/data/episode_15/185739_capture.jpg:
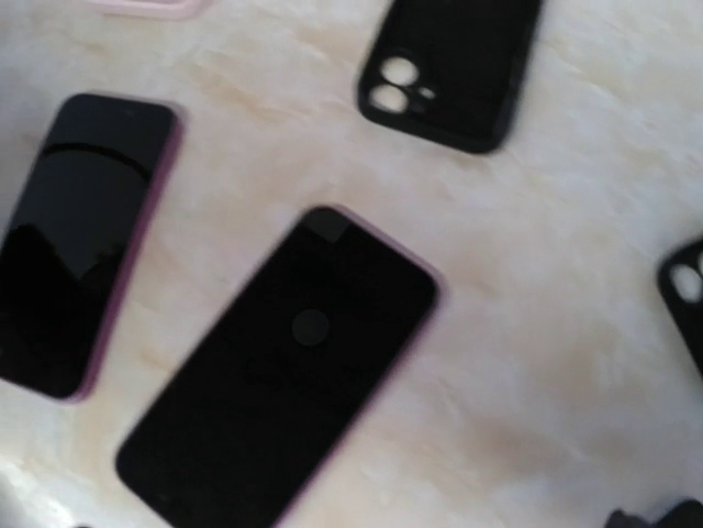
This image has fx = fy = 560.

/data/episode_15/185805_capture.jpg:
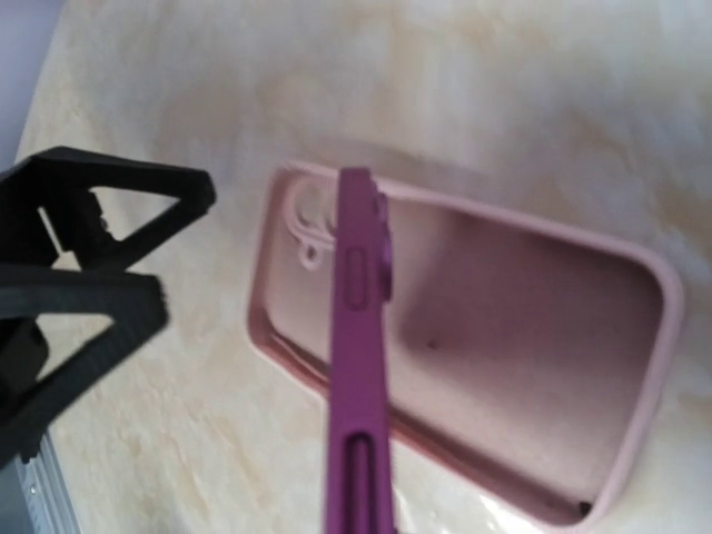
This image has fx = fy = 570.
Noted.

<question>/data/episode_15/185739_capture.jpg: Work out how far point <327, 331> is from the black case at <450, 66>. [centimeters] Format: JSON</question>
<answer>{"estimate_cm": 14.3}</answer>
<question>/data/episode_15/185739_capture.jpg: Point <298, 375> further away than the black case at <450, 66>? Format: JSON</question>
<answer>{"estimate": false}</answer>
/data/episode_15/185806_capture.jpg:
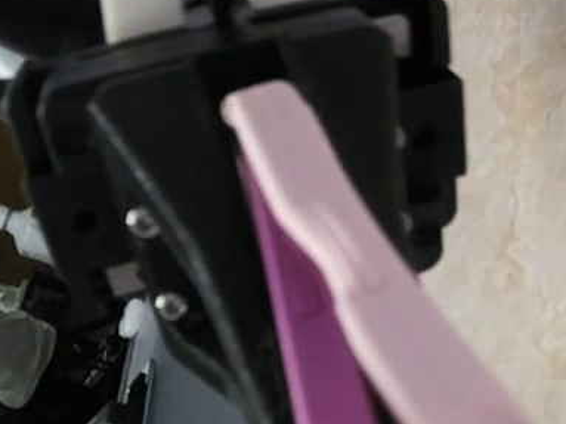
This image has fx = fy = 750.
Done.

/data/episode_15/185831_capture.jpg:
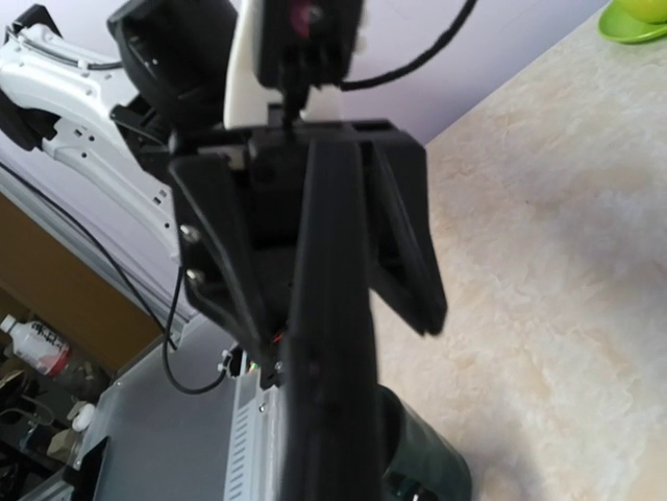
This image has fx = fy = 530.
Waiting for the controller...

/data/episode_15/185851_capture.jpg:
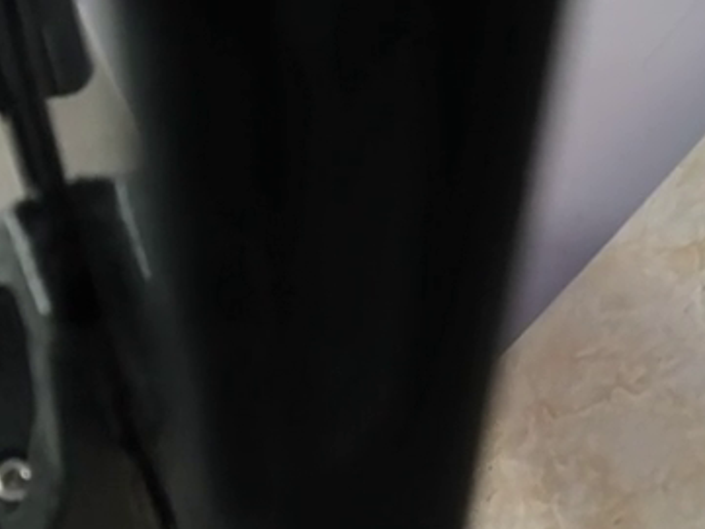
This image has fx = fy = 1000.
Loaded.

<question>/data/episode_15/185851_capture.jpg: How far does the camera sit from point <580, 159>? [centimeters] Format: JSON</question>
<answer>{"estimate_cm": 68.2}</answer>
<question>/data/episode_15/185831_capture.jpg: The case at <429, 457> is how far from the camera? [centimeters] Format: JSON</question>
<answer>{"estimate_cm": 28.7}</answer>
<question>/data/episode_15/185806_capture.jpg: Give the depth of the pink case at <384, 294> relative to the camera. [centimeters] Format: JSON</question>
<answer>{"estimate_cm": 8.2}</answer>
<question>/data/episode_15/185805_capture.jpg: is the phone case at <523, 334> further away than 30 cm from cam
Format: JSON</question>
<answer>{"estimate": false}</answer>
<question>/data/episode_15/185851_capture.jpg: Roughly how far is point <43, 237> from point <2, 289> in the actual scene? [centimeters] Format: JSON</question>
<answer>{"estimate_cm": 4.6}</answer>
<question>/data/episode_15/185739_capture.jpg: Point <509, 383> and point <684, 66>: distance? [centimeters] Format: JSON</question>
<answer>{"estimate_cm": 20.0}</answer>
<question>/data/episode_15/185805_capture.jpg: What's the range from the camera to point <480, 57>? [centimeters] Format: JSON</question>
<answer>{"estimate_cm": 16.5}</answer>
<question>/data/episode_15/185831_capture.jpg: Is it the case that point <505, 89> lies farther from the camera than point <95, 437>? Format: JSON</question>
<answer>{"estimate": false}</answer>
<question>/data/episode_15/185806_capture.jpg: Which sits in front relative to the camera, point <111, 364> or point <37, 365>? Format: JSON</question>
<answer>{"estimate": "point <37, 365>"}</answer>
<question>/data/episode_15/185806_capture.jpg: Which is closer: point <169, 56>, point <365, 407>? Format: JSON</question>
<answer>{"estimate": "point <365, 407>"}</answer>
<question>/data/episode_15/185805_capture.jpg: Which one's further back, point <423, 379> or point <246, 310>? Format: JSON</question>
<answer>{"estimate": "point <246, 310>"}</answer>
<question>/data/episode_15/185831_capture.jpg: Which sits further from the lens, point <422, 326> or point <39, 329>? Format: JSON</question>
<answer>{"estimate": "point <39, 329>"}</answer>
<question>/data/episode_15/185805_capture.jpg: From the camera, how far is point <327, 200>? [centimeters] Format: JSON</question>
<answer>{"estimate_cm": 20.9}</answer>
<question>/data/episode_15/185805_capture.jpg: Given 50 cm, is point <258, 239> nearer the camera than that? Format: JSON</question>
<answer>{"estimate": true}</answer>
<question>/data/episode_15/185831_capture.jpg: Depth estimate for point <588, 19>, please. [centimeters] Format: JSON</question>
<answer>{"estimate_cm": 63.3}</answer>
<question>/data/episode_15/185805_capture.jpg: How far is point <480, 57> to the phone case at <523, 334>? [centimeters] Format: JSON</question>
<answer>{"estimate_cm": 8.4}</answer>
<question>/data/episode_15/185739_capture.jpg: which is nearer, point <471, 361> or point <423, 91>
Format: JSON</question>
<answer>{"estimate": "point <471, 361>"}</answer>
